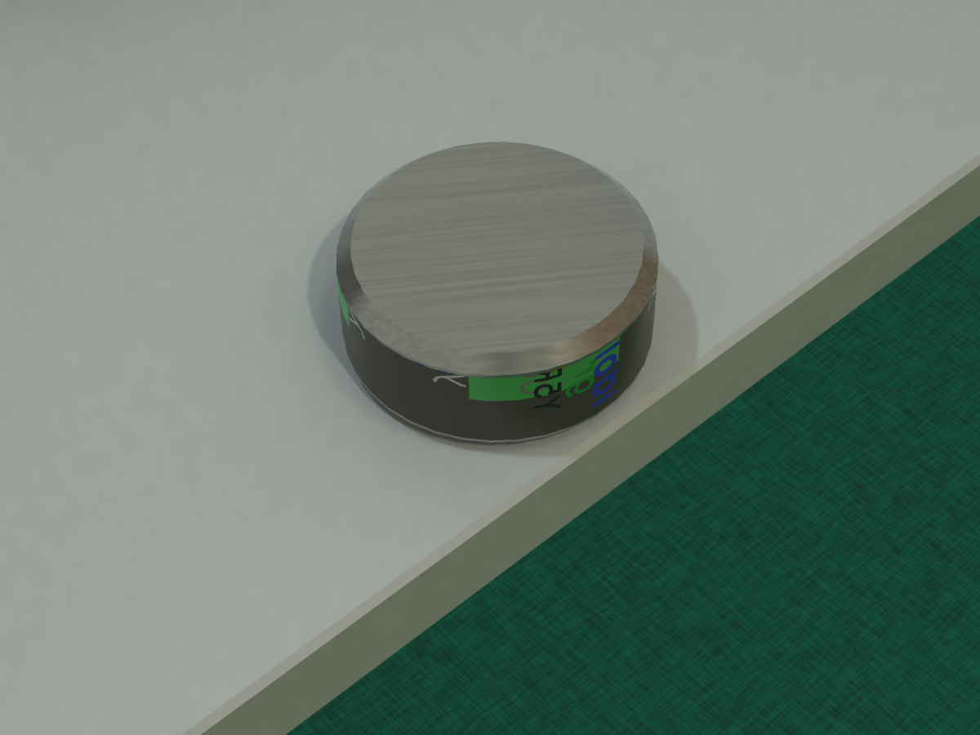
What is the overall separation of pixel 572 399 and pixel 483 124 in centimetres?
12.5

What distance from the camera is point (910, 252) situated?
587mm

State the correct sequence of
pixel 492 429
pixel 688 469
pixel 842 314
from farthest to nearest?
pixel 688 469, pixel 842 314, pixel 492 429

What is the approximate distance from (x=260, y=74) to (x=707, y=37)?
0.464ft

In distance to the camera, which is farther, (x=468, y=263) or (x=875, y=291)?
(x=875, y=291)

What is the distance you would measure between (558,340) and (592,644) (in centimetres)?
84.3

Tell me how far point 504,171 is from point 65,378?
0.13 metres

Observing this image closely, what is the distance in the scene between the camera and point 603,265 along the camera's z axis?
1.670 ft

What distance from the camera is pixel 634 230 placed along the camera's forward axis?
517mm

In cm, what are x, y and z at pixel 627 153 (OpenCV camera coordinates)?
(4.1, -6.4, 58.7)

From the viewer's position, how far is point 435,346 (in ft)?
1.61

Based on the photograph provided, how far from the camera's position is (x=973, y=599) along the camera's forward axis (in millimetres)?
1332

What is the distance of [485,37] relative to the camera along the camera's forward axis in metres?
0.62

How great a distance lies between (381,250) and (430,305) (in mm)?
24

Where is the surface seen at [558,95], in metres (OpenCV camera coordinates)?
(0.021, -0.084, 0.604)

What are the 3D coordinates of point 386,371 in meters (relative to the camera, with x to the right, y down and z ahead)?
(-0.027, 0.001, 0.506)

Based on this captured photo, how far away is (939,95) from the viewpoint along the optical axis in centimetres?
60.2

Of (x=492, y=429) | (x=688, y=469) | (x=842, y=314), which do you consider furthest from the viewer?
(x=688, y=469)

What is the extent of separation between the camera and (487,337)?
49.3 cm

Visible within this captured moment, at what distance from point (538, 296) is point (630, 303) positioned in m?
0.02

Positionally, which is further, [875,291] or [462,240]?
[875,291]

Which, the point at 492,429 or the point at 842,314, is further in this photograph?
the point at 842,314

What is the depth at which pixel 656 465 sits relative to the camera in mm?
1409
